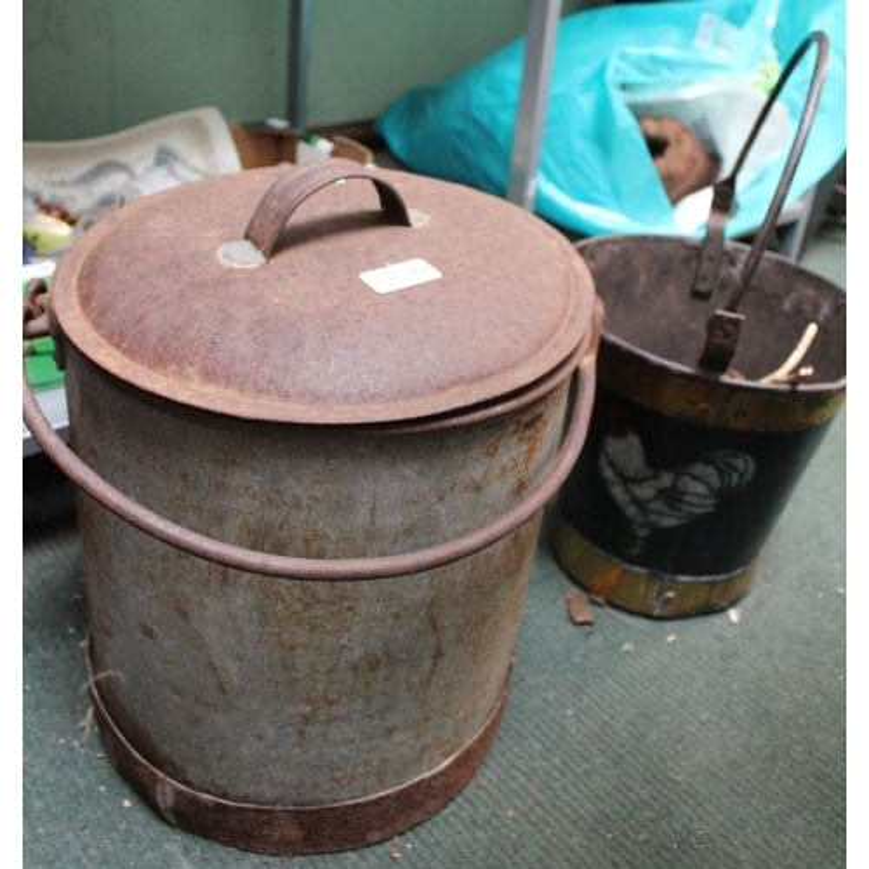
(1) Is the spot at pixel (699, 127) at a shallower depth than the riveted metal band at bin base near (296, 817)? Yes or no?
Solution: no
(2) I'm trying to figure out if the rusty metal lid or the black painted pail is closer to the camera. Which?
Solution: The rusty metal lid is closer.
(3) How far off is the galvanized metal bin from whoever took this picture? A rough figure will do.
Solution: It's roughly 35 in from the lens.
